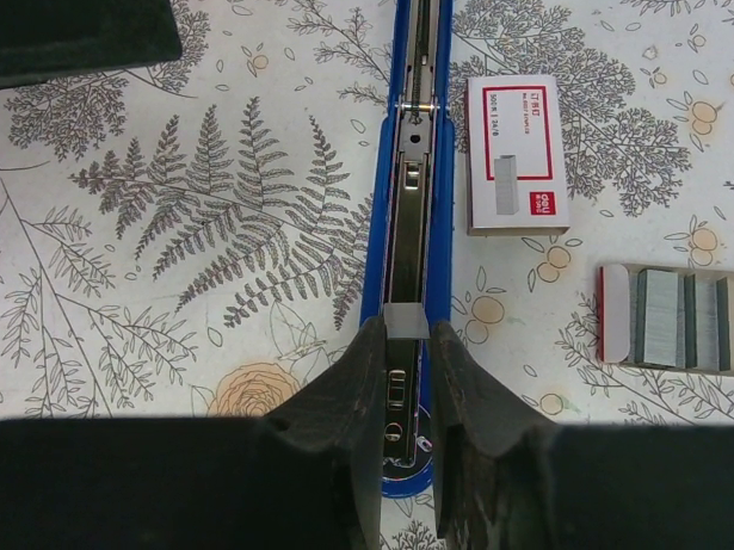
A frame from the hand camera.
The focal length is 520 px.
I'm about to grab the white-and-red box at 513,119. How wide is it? Somewhere near 0.038 m.
